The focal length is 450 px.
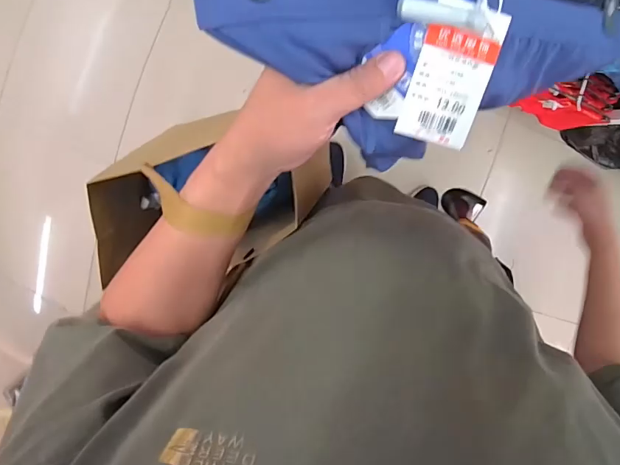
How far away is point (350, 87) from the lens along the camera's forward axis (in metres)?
0.249

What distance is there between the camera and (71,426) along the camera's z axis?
0.681ft

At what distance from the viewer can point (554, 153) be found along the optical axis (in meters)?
1.362

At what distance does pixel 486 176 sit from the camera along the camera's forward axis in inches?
57.65

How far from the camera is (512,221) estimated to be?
4.971ft

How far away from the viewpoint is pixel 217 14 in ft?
0.681

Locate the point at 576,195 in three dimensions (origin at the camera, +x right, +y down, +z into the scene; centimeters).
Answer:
(35.4, -4.3, 52.7)

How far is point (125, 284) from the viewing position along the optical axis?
1.060ft

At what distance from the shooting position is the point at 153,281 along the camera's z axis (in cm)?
31.4

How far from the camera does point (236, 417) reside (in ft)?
0.652

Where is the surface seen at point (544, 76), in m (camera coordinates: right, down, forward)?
(0.163, -0.108, 0.273)

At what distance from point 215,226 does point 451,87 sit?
180 millimetres

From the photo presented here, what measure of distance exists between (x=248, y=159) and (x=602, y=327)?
0.427m

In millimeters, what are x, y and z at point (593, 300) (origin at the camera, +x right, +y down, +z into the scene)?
(332, 88, 456)
